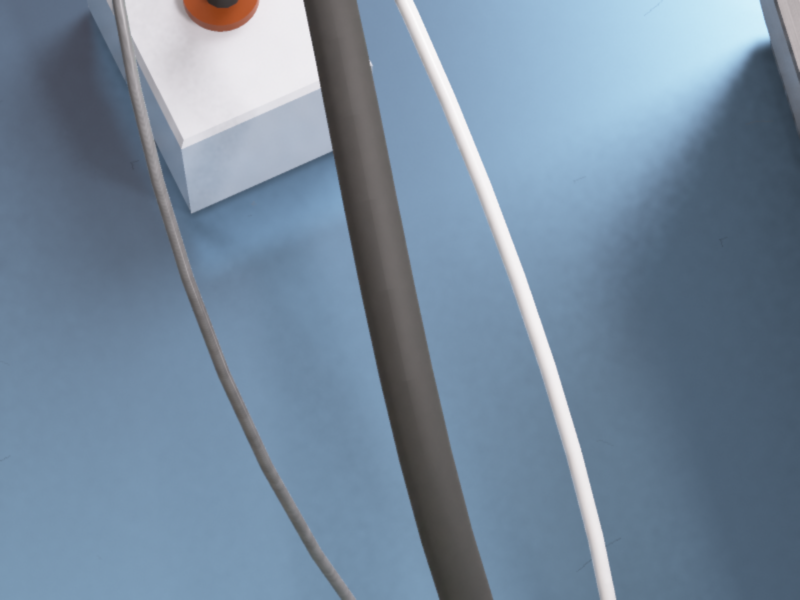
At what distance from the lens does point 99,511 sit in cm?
101.3

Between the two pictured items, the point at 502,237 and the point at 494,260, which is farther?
the point at 494,260

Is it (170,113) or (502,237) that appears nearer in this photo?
(502,237)

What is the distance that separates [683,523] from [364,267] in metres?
0.33

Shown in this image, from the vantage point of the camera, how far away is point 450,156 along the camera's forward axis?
3.479 ft

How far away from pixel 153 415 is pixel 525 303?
7.04 inches

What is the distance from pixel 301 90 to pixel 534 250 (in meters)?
0.11

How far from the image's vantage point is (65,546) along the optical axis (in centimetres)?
100.9

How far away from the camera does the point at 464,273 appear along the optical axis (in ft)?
3.43

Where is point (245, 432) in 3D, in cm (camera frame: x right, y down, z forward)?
(-4.1, 3.5, 78.8)

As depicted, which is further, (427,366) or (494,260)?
(494,260)

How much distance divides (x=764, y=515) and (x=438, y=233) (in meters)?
0.15

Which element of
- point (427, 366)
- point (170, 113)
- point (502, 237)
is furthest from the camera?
point (170, 113)

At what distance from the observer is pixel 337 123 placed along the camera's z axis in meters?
0.72

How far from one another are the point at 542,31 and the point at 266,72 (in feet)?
0.41

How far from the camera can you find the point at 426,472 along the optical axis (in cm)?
72.5

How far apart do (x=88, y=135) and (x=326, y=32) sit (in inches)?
13.52

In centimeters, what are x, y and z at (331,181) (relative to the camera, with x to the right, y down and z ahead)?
(-2.4, -4.2, 105.7)

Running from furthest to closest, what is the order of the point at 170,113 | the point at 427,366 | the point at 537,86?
the point at 537,86 > the point at 170,113 > the point at 427,366

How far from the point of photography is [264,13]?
1.01 metres

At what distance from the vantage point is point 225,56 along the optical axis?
3.301 feet

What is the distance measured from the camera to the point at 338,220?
1051 mm

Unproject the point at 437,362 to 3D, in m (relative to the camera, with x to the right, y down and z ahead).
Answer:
(0.013, 0.022, 1.033)
